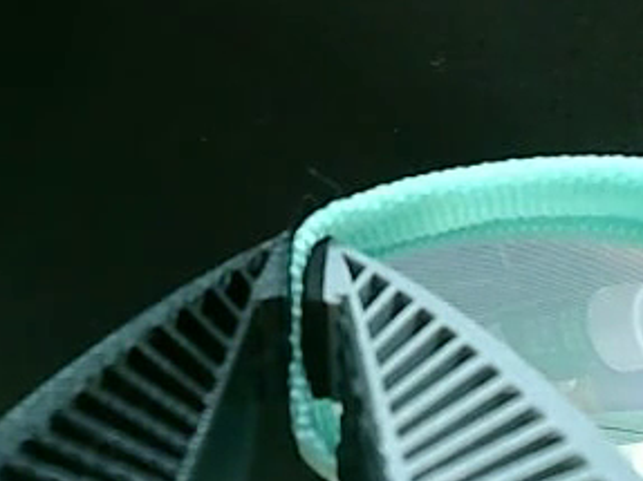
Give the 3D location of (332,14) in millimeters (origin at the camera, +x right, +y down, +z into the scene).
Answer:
(3, -64, 284)

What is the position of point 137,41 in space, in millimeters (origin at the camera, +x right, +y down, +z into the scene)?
(-52, -56, 284)

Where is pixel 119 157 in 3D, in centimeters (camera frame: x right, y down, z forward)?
(-5.5, -2.3, 28.3)

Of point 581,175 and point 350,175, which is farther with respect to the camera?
point 350,175

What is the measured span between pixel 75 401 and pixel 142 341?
12 mm

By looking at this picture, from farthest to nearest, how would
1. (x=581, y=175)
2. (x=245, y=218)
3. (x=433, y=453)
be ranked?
(x=245, y=218) > (x=581, y=175) > (x=433, y=453)

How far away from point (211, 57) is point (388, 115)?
0.052 m

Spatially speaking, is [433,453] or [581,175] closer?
[433,453]

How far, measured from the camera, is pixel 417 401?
0.106m

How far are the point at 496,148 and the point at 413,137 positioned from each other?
2.4cm

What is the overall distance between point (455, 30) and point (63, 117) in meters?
0.113

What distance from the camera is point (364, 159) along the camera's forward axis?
0.283 meters

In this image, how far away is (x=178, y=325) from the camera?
12.3 centimetres

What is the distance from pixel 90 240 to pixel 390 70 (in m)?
0.095

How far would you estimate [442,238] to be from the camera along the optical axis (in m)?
0.166

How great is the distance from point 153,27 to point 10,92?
0.141 feet

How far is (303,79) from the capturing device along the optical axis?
0.283 meters

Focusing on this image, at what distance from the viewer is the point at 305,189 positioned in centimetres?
28.2

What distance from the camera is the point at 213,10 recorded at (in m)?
0.284

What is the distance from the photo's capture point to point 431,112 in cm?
28.3

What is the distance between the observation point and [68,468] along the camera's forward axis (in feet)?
0.326

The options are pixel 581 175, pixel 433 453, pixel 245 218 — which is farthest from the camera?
pixel 245 218
